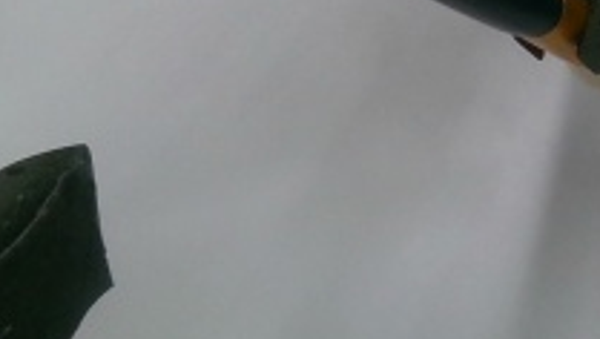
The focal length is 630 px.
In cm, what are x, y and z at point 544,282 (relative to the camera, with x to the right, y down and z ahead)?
(9.3, 4.3, 23.5)

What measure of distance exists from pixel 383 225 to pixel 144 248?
0.10 meters

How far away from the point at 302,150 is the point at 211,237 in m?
0.06

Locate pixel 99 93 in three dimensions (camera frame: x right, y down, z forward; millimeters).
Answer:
(-105, -40, 329)

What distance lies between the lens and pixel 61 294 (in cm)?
8.1

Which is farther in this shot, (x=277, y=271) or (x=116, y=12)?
(x=116, y=12)

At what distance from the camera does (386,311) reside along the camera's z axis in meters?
0.23

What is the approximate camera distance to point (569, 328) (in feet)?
0.73

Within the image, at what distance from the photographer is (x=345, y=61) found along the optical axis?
13.12 inches

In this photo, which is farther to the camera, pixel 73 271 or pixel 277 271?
pixel 277 271

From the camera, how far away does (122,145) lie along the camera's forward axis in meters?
0.30

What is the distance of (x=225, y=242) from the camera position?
0.846 feet

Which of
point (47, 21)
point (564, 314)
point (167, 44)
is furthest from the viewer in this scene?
point (47, 21)

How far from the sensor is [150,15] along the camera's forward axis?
37.6 centimetres

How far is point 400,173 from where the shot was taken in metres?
0.28

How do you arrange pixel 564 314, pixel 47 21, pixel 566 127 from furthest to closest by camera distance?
pixel 47 21 → pixel 566 127 → pixel 564 314

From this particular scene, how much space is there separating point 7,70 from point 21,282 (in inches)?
12.24

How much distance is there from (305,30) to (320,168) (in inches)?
4.25

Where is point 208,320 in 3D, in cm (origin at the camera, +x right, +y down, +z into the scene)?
(-3.3, 5.5, 23.5)

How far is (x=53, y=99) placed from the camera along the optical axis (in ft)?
1.08

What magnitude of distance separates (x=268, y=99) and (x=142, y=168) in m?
0.07

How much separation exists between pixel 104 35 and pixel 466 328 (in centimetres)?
26.1

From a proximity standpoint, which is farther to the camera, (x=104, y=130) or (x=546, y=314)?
(x=104, y=130)
